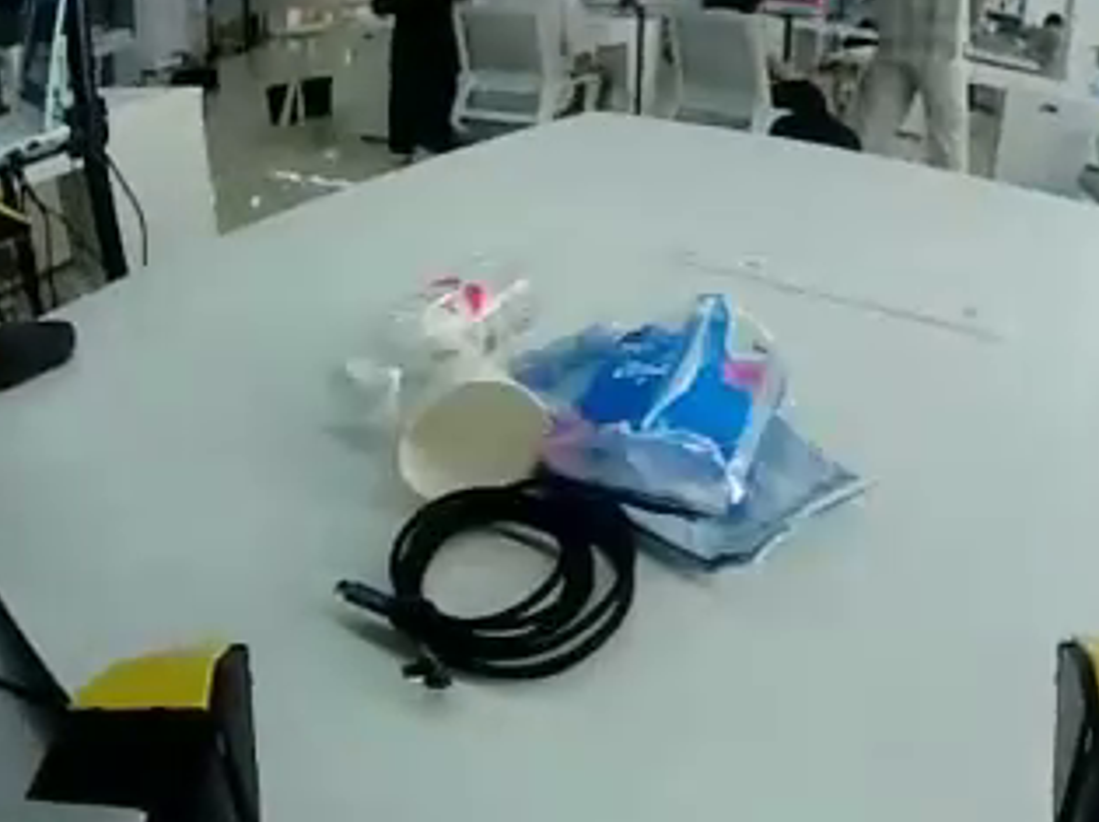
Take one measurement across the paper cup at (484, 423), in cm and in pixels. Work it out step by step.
Physical span ~ 7.5 cm
Endpoints: (401, 440), (548, 411)
Apparent span = sqrt((548 - 401)**2 + (440 - 411)**2) = 150 px
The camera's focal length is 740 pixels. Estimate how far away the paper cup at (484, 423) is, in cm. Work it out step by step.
Distance = focal length * physical span / apparent span = 740 * 7.5 / 150 = 37.0 cm
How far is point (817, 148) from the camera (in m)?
1.151
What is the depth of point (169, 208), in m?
1.800
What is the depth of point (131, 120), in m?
1.612
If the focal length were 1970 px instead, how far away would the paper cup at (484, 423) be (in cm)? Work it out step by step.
Distance = focal length * physical span / apparent span = 1970 * 7.5 / 150 = 98.5 cm
